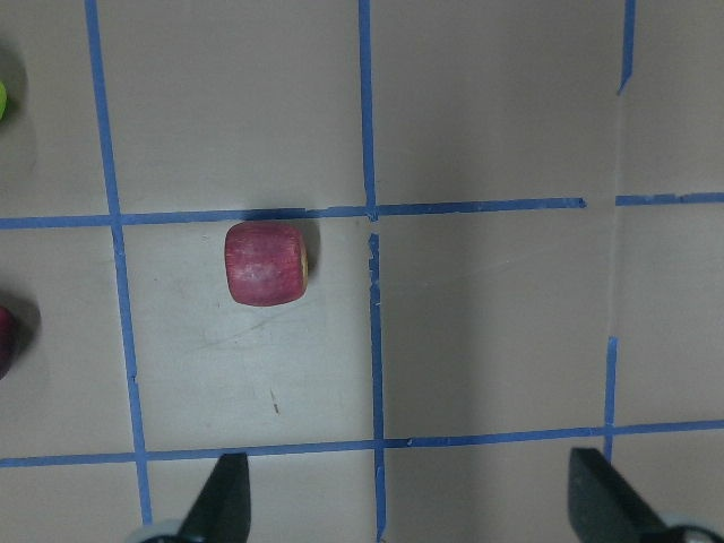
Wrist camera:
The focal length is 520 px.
Estimate depth: the spot at (240, 253).
Around 17.0in
Estimate depth: the spot at (411, 306).
Around 20.2in
Estimate depth: the spot at (628, 449).
Around 21.6in
